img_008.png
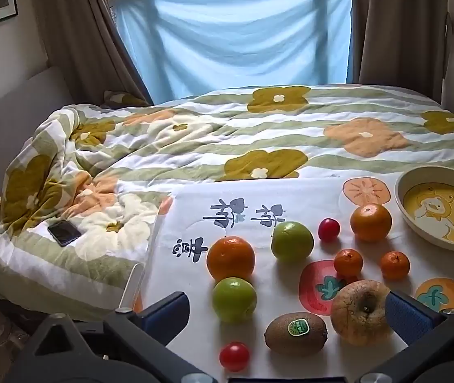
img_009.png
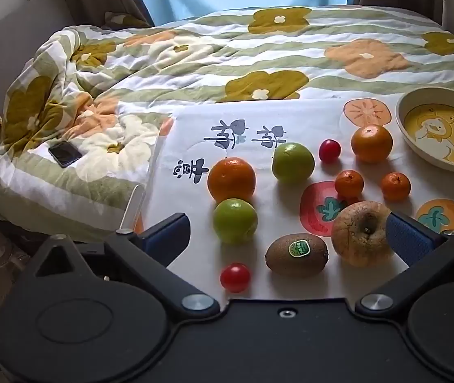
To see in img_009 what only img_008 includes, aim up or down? up
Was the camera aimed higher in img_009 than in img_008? no
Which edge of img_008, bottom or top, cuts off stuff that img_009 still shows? bottom
